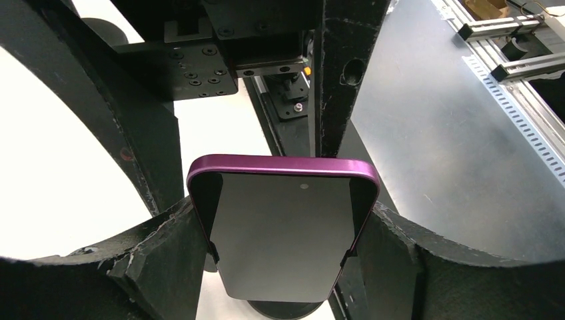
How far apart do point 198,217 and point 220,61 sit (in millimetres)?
71

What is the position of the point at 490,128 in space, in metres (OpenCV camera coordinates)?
(0.383, -0.066, 0.538)

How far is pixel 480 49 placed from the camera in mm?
644

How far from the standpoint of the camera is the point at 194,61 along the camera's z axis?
0.429 feet

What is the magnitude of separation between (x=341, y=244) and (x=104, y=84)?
0.12m

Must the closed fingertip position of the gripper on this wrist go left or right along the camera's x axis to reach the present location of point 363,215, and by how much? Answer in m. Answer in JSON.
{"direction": "right", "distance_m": 0.032}

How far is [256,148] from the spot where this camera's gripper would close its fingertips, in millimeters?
283

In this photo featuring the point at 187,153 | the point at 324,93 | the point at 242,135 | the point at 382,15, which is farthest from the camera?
the point at 242,135

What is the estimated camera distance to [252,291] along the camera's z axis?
16.9cm

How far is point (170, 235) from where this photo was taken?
92 millimetres

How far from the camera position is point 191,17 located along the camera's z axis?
0.399ft

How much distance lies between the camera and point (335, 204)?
109 mm

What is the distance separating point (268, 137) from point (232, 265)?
0.31 meters

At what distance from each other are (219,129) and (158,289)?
14.15 inches

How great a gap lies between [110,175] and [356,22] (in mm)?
374

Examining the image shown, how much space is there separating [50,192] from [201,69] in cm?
32.7

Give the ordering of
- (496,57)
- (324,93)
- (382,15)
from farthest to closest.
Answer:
(496,57), (324,93), (382,15)

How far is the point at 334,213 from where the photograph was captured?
0.11 m

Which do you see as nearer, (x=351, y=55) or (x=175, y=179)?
(x=351, y=55)

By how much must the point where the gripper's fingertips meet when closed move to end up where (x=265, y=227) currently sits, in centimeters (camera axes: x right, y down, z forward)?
(-0.7, 0.9, -2.8)

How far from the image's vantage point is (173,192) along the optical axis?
0.15 m

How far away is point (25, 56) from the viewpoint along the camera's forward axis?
93 millimetres

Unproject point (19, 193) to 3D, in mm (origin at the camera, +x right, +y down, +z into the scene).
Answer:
(-313, 36, 335)

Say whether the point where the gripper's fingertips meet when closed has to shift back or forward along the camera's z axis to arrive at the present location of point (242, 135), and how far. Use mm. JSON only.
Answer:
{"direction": "forward", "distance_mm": 282}

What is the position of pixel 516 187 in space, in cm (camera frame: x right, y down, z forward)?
(39.1, 4.1, 48.4)

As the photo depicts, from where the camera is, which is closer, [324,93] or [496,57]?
[324,93]
